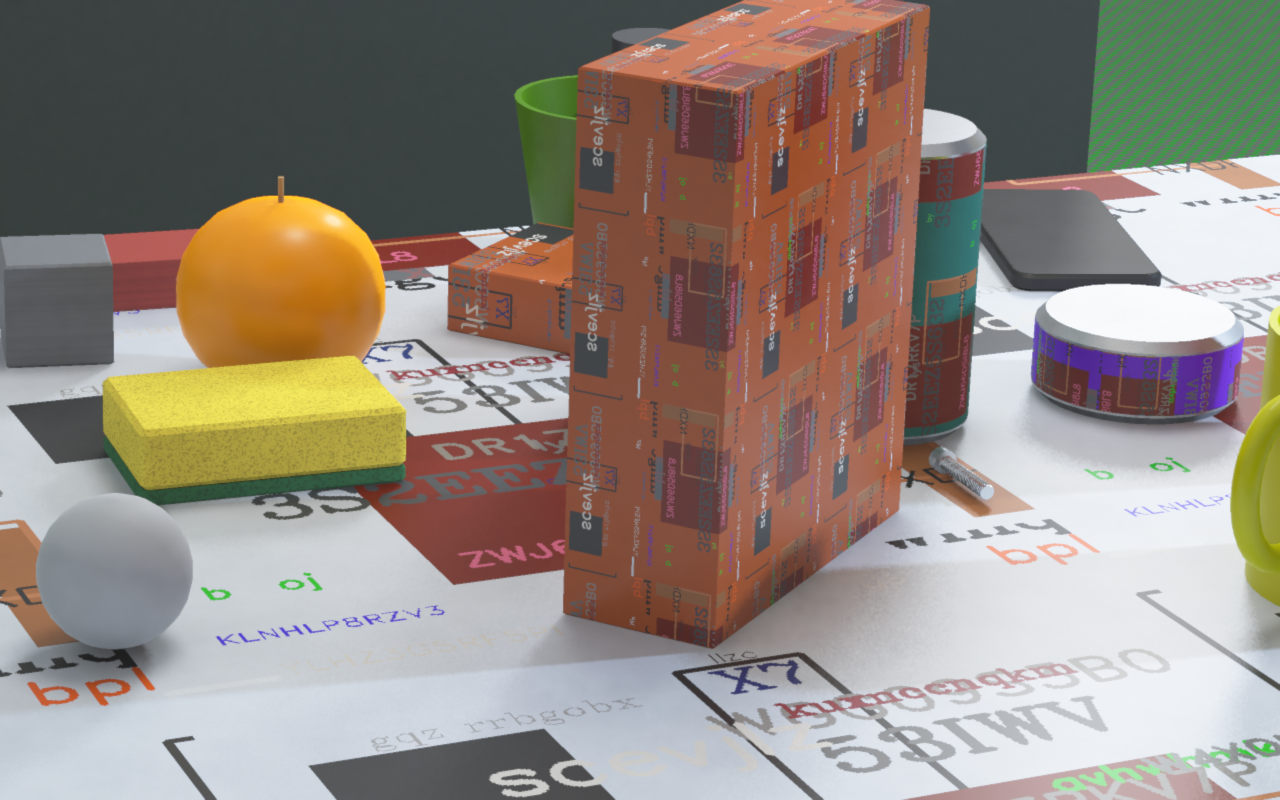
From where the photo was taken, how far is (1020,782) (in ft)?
3.570

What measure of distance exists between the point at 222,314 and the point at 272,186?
0.521 m

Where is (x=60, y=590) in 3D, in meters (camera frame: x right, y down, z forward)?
(-0.188, 0.062, 1.139)

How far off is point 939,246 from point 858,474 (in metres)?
0.126

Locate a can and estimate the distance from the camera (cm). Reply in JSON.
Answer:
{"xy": [1137, 354], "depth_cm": 139.8}

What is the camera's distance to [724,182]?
112.7cm

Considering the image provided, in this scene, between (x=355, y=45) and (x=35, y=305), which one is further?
(x=355, y=45)

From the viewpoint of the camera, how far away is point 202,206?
1871mm

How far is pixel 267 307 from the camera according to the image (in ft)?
4.482

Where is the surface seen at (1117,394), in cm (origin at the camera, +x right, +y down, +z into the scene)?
(19.1, -0.2, 140.5)

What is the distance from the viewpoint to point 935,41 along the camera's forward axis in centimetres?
203.0

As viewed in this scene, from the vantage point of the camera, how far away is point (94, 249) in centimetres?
144.1

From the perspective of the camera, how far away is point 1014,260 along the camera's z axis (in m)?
1.594

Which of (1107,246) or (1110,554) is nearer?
(1110,554)

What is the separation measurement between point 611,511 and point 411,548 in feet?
0.345

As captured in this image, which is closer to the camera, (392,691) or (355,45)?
(392,691)

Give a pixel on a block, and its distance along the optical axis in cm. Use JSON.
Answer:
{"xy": [56, 301], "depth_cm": 142.4}

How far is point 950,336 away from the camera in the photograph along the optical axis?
1.367m

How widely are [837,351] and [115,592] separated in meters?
0.268
